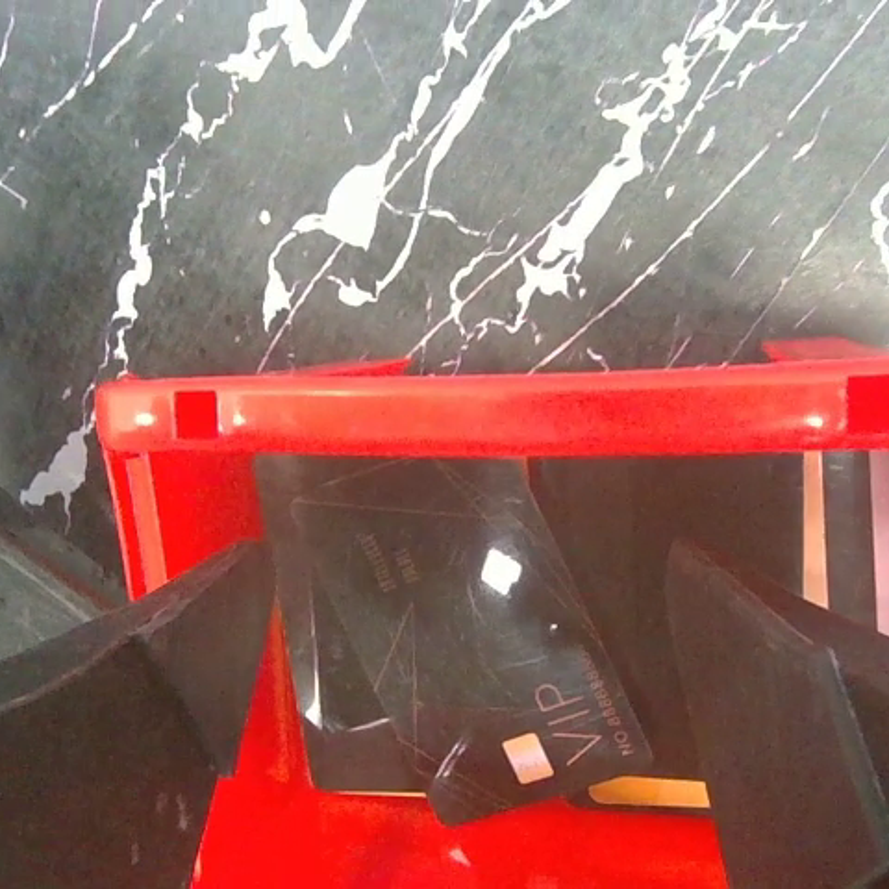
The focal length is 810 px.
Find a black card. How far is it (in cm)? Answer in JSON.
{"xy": [441, 575], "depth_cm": 17.0}
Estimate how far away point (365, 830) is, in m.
0.185
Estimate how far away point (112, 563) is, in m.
0.216
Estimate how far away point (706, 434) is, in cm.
10.4
